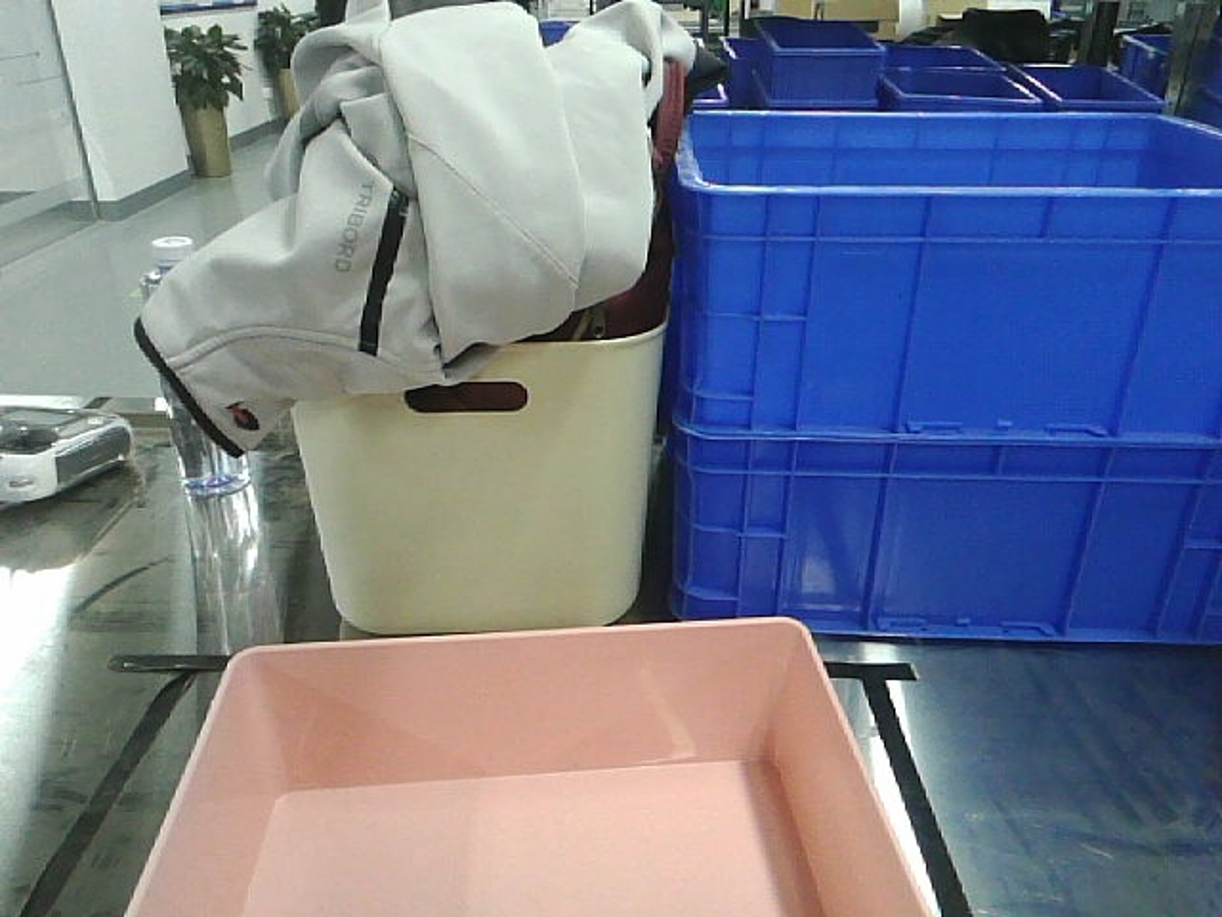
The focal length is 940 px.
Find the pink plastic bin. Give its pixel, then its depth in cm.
(716, 761), 57.4 cm
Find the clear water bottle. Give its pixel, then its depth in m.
(214, 470), 0.870 m
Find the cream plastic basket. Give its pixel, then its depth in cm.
(512, 491), 62.6 cm
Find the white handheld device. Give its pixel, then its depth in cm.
(46, 451), 83.1 cm
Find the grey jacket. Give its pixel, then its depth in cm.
(445, 186), 45.9 cm
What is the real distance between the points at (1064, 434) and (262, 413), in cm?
49.8
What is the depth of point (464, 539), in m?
0.640
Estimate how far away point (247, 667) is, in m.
0.519
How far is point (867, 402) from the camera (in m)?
0.608
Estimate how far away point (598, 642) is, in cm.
53.6
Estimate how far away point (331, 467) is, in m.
0.615
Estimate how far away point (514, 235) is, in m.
0.475
